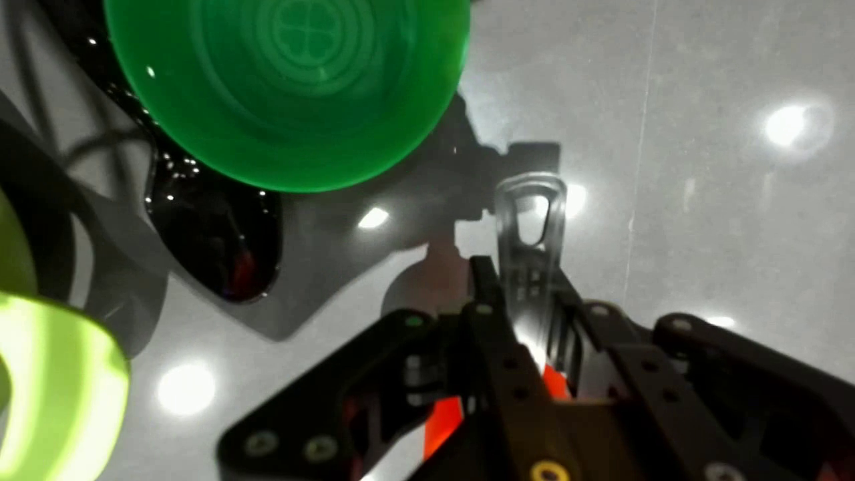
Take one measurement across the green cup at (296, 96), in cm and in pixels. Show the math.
Physical span ≈ 10.6 cm
Endpoints: (139, 96), (451, 96)
Span in pixels = 451 - 139 = 312 px
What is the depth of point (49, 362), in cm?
15.6
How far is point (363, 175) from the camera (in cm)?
18.4
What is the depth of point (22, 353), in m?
0.152
